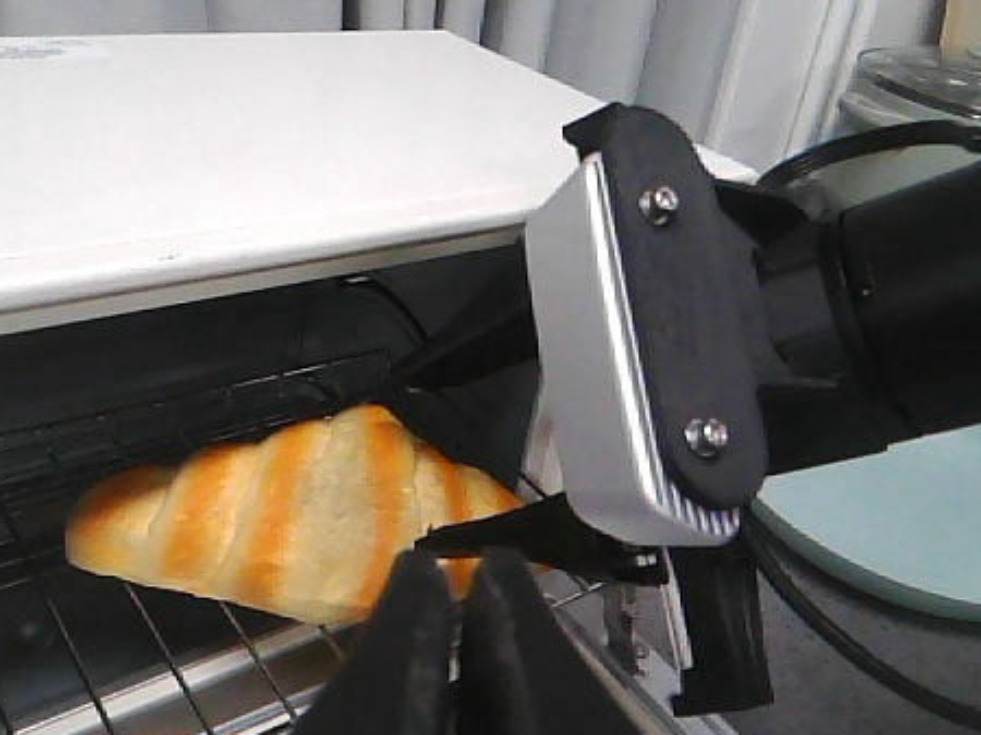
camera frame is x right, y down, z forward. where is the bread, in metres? [-0.053, 0.063, 0.334]
